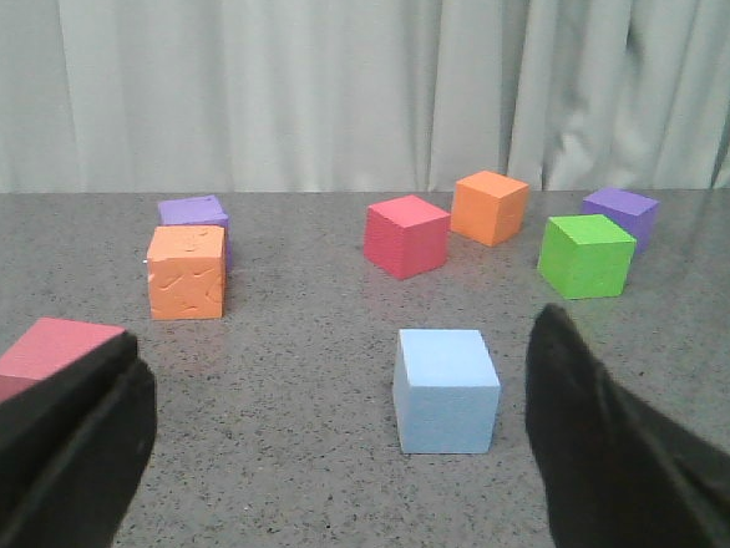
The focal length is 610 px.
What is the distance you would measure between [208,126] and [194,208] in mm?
203

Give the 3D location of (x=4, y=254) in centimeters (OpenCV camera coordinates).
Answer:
(-36.5, -2.0, 61.8)

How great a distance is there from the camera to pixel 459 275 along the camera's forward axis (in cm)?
62.7

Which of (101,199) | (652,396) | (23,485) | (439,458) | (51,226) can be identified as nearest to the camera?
(23,485)

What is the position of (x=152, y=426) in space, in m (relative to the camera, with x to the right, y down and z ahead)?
(-0.036, 0.025, 0.104)

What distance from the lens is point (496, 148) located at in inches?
31.61

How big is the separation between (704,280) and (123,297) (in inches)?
22.70

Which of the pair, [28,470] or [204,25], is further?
[204,25]

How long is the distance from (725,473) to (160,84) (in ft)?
2.455

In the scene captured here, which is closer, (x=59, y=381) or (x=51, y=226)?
(x=59, y=381)

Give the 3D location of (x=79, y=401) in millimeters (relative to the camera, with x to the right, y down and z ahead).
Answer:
(-38, 17, 82)

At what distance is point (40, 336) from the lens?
0.401 meters

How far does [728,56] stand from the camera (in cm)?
80.5

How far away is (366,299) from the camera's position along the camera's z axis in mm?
579

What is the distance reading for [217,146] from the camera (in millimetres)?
763

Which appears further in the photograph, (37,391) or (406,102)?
(406,102)

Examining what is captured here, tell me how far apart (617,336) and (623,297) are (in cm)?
7.4

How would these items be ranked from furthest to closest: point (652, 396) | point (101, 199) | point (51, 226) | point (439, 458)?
point (101, 199)
point (51, 226)
point (652, 396)
point (439, 458)

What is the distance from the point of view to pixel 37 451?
73mm

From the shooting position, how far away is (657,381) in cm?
49.6

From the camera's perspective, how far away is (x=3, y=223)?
0.678m

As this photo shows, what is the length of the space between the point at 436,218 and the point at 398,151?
217 millimetres

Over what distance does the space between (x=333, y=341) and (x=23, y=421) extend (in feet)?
1.470
